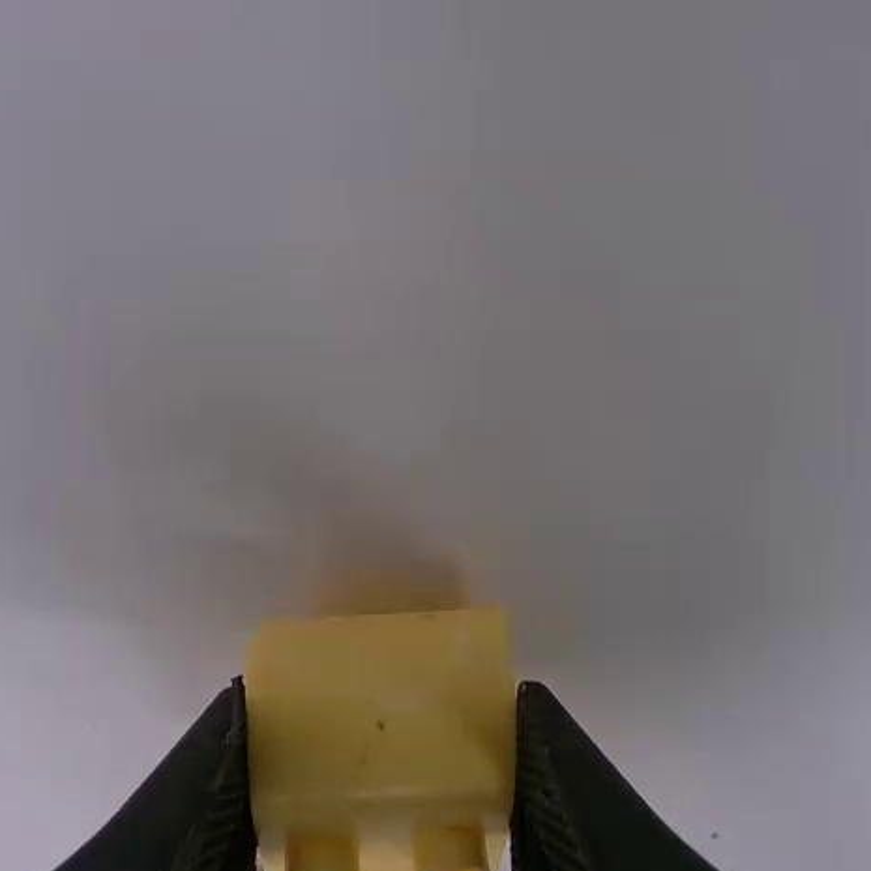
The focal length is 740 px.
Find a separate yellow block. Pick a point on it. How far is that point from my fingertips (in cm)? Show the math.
Where the fingertips would meet: pixel (387, 727), depth: about 9.5 cm
Separate yellow block: pixel (377, 712), depth: about 8.7 cm
Ahead = object depth - fingertip depth = 8.7 - 9.5 = -0.8 cm
Right of the fingertips: about -0.1 cm
Down from the fingertips: about -0.5 cm
Total distance = sqrt(ahead^2 + right^2 + down^2) = sqrt((-0.8)^2 + (-0.1)^2 + (-0.5)^2) = 0.9 cm
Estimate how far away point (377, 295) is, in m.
0.08
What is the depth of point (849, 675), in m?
0.10
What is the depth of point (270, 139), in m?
0.07
